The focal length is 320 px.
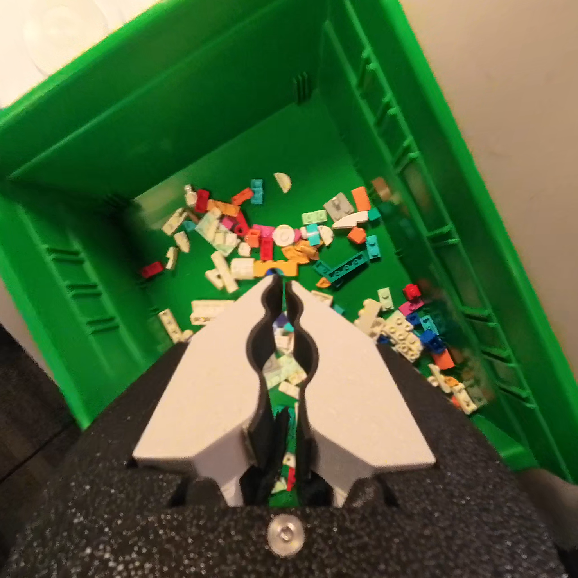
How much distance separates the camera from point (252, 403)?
0.074 meters

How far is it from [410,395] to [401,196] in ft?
0.463

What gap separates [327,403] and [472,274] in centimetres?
12.3

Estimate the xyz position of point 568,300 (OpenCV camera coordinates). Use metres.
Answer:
(0.198, 0.010, 0.228)

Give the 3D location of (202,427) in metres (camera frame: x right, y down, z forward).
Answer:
(-0.019, 0.031, 0.068)

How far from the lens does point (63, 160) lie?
0.185 m

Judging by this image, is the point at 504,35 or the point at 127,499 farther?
the point at 504,35

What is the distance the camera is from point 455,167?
13.9 cm

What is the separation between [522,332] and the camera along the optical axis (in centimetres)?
14.4

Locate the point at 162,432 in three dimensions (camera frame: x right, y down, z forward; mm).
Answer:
(-28, 32, 66)

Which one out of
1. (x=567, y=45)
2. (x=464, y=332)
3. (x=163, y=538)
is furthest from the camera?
(x=567, y=45)

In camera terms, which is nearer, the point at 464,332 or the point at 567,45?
the point at 464,332

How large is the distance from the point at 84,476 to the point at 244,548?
3.5 cm

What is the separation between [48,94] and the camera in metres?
0.149

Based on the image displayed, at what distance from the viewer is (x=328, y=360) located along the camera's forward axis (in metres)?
0.088

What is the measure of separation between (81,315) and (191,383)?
5.32 inches

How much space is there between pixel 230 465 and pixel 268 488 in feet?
0.618

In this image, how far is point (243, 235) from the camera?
239mm

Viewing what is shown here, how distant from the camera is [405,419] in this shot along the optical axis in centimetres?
7.1

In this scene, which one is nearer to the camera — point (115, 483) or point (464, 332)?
point (115, 483)

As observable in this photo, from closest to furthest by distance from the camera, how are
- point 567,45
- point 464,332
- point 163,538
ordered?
point 163,538
point 464,332
point 567,45

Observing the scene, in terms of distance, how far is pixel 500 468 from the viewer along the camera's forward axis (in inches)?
2.40

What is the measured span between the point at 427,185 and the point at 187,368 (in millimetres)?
143
